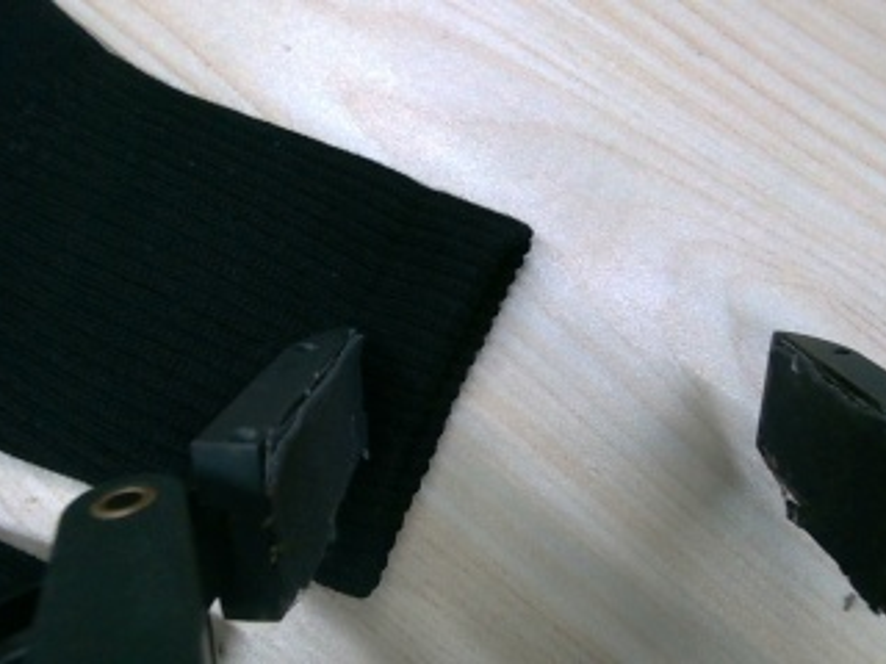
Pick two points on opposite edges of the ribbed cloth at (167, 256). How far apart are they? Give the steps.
Actual size ≈ 7.3 cm
Edges: (70, 473), (231, 115)
Apparent size = √((231 − 70)² + (473 − 115)²) = 393 px
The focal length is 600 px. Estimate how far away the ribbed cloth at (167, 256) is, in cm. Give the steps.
Distance = focal length × actual size ÷ apparent size = 600 × 7.3 ÷ 393 = 11.1 cm
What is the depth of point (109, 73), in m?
0.12
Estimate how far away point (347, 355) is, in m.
0.08
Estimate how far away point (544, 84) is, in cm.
12.8
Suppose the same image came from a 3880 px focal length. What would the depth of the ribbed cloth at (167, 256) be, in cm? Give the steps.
Distance = focal length × actual size ÷ apparent size = 3880 × 7.3 ÷ 393 = 72.1 cm
